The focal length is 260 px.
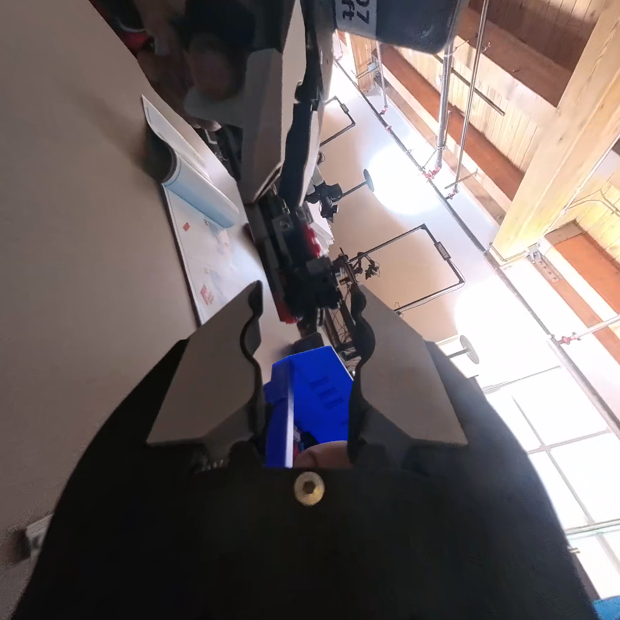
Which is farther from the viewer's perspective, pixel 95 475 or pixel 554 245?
pixel 554 245

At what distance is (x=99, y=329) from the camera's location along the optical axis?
0.569 ft

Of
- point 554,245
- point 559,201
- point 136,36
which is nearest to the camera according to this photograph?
point 136,36

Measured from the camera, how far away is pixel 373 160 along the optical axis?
15.759 feet

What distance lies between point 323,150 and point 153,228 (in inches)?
204.81

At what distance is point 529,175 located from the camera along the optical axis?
238.9 cm

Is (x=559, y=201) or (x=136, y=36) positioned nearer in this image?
(x=136, y=36)

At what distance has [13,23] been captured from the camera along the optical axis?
219 mm

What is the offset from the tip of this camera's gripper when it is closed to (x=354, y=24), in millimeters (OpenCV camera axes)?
(31, -177, 22)

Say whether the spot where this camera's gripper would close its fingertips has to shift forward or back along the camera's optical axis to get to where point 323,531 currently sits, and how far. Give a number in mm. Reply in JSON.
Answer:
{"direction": "back", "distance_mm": 108}

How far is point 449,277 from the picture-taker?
3.847 m

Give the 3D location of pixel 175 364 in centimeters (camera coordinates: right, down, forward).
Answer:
(-4.2, 1.7, 8.2)

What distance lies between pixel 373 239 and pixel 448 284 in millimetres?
1421

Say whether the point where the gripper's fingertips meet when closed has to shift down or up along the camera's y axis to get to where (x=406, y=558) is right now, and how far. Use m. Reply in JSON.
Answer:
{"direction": "down", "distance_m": 0.055}

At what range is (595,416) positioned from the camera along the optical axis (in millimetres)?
2973

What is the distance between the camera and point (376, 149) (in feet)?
15.825

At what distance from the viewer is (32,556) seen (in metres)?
0.107

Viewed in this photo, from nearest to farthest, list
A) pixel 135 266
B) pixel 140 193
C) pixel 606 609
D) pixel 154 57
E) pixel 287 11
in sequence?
1. pixel 287 11
2. pixel 154 57
3. pixel 135 266
4. pixel 140 193
5. pixel 606 609

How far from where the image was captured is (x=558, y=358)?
3.060 metres

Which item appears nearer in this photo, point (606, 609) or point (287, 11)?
point (287, 11)

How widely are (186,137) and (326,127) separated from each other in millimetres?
5060

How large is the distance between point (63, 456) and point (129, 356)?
0.068m

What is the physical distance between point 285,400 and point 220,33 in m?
0.264

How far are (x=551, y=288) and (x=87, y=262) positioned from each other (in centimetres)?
453.2

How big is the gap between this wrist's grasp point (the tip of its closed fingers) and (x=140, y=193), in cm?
24.1

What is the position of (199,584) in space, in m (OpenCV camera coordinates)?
(-0.017, 0.042, 0.039)

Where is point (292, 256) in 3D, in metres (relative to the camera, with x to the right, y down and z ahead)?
(-0.009, -0.026, 0.128)
